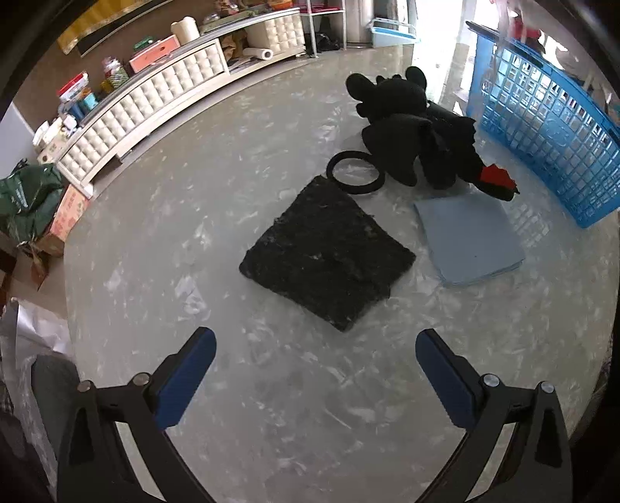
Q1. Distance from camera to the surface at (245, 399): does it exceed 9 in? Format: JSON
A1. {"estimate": false}

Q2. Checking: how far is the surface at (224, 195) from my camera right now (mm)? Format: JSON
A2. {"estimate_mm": 191}

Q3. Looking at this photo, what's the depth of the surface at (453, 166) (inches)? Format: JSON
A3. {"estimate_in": 5.9}

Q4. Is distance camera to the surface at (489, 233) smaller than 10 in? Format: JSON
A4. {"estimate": true}

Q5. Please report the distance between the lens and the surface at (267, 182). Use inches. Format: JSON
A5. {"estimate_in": 7.5}

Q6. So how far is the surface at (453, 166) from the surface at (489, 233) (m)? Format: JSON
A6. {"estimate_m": 0.059}

